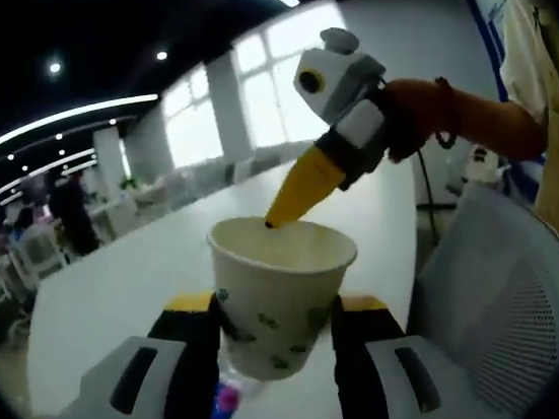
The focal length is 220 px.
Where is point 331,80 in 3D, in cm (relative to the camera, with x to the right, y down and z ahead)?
(4.5, -10.9, 15.7)

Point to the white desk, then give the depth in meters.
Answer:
(133, 277), 0.495 meters

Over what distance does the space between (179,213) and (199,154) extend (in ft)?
10.008

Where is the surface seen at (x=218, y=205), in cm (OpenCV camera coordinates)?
(-31.3, -2.0, 108.0)

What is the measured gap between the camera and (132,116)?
416.5 centimetres

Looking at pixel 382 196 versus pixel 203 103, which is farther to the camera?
pixel 203 103

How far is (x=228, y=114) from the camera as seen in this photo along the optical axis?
3065mm

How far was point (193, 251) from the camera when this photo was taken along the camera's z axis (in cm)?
60.6

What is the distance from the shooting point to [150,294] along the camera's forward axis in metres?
0.412

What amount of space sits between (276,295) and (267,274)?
10mm

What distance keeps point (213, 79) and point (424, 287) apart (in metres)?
3.735

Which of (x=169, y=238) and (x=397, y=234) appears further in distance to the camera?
(x=169, y=238)

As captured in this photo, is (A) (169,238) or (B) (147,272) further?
(A) (169,238)

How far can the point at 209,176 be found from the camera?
2643 millimetres

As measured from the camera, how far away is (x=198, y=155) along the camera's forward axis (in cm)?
381.3

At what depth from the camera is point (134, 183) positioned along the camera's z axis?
2.864 meters

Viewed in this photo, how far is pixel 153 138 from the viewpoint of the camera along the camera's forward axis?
4507mm

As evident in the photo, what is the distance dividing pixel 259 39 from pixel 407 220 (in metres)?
3.050
